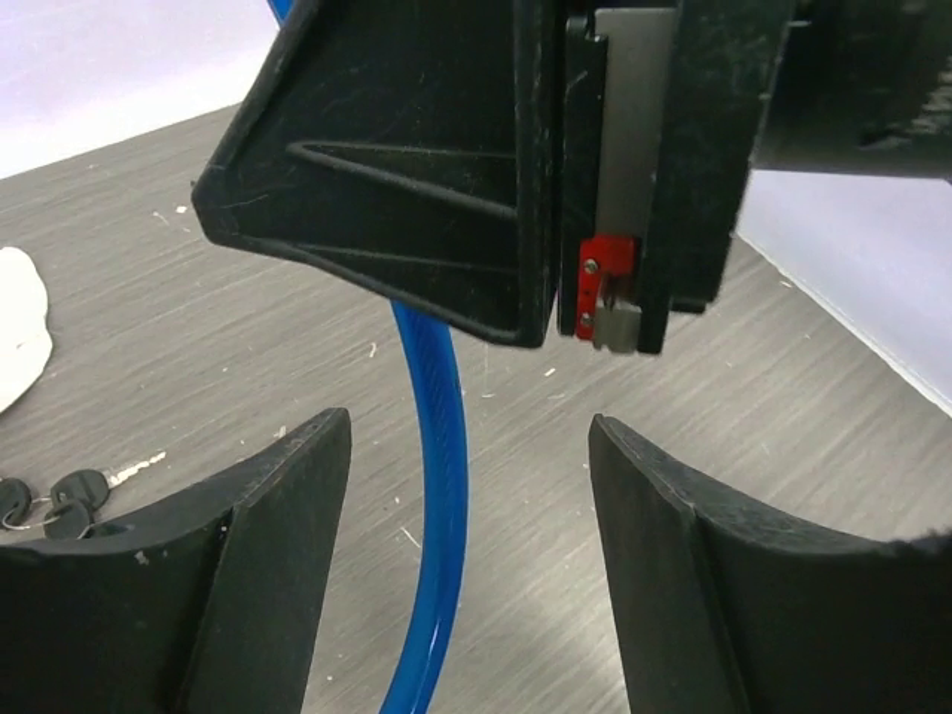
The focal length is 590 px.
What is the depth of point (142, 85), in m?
0.514
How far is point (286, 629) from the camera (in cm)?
9.1
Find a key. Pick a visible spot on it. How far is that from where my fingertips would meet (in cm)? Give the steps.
Where the fingertips would meet: pixel (467, 426), depth ≈ 14.9 cm
Key: pixel (67, 521), depth ≈ 32.8 cm
Forward = object depth − fingertip depth = 32.8 − 14.9 = 17.9 cm
Right of the fingertips ≈ -23.0 cm
Down from the fingertips ≈ 7.5 cm
Straight-line distance = √(forward² + right² + down²) = √(17.9² + (-23.0)² + 7.5²) = 30.1 cm
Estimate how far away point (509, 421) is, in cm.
40.0
